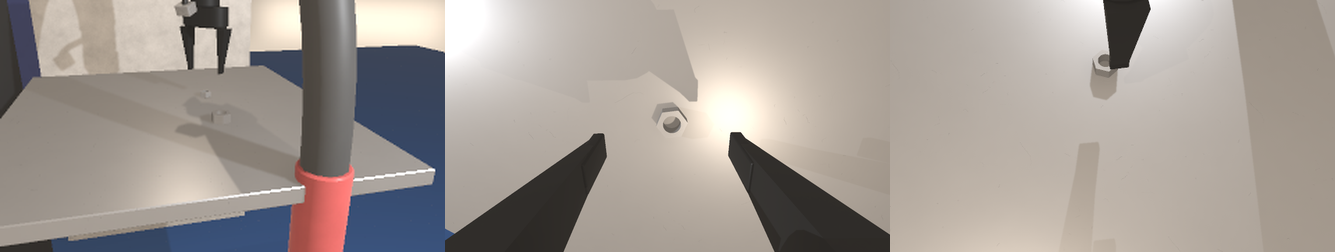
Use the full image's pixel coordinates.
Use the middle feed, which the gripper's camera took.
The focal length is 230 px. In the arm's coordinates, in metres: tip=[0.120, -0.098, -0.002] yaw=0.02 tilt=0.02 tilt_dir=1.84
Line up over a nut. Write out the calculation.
Nut: at (673, 130)
Spot straight below the gripper: (667, 115)
Gap right in the image: about 0.006 m
Gap up in the image: about -0.014 m
Image right, in the arm's axes = (cos(yaw), sin(yaw)) = (cos(0.02), sin(0.02)) = (1.000, 0.020)
Image up, in the arm's axes = (-sin(yaw), cos(yaw)) = (-0.020, 1.000)
Move = gap right * image right + gap up * image up = 0.006 * (1.000, 0.020) + (-0.014) * (-0.020, 1.000) = (0.006, -0.014) m
Goal = tip + move = (0.120, -0.098) + (0.006, -0.014) = (0.126, -0.112) m
Distance to move = sqrt(0.006^2 + (-0.014)^2) = 0.015 m
Already lined up (within 0.02 m)? 0.015 < 0.02, so yes
